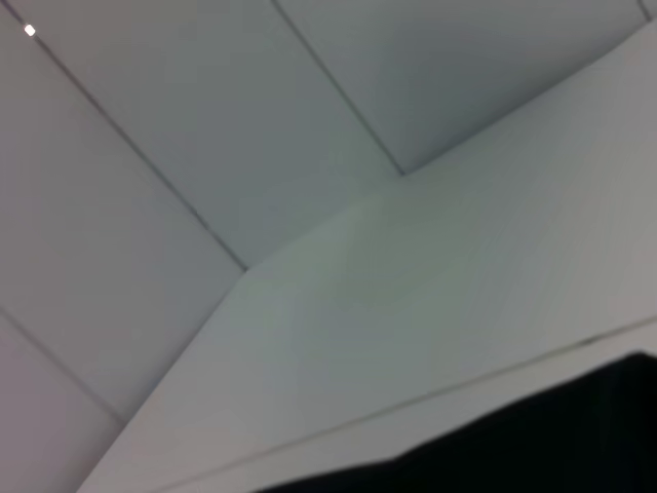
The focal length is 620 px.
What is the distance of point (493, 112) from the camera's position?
91.2 cm

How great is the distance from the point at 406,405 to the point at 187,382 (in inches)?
20.75

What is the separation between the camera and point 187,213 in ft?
3.90

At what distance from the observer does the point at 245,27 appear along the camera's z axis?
3.133 feet

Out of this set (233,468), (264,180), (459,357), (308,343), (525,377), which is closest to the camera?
(525,377)

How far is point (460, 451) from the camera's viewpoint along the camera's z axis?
0.38 m

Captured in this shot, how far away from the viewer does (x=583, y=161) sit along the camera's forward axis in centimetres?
60.7

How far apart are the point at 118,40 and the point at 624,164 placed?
0.83 m

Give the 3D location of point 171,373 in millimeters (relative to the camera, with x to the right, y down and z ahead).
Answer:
(-264, 202, 1014)

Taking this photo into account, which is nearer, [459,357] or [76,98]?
[459,357]

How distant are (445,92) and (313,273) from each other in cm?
32.9

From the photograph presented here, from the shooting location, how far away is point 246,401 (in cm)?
68.8

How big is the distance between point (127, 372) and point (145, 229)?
0.26 metres

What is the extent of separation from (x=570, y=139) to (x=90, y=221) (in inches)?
29.69

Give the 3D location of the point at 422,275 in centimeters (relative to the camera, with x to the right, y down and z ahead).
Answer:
(9.1, 2.8, 64.5)

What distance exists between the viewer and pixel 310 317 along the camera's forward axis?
30.53 inches

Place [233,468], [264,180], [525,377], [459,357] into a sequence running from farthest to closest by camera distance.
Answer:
[264,180], [233,468], [459,357], [525,377]

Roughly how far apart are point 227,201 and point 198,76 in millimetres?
236

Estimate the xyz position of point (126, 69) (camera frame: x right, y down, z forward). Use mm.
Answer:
(-352, -304, 1062)

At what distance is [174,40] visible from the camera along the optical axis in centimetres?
100.5

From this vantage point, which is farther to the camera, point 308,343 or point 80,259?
point 80,259

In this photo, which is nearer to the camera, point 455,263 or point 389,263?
point 455,263

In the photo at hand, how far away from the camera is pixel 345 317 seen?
27.30 inches
